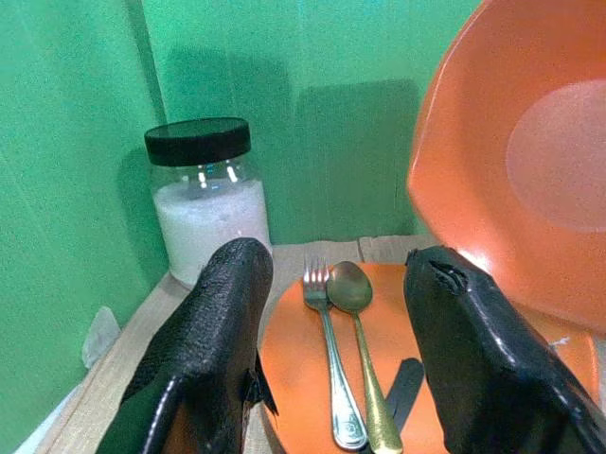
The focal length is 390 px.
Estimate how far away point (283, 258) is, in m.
0.44
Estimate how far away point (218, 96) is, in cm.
40.6
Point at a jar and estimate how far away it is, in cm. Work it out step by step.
Pixel: (204, 194)
Endpoints: (155, 210), (262, 185)
Apparent size = √((262 − 155)² + (210 − 185)²) = 110 px
Physical size ≈ 10.6 cm
Distance from the camera = focal length × physical size / apparent size = 390 × 10.6 / 110 = 37.6 cm
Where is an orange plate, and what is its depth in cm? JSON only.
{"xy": [304, 364], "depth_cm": 27.7}
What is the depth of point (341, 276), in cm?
33.0
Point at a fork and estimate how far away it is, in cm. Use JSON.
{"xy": [339, 386], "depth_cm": 25.6}
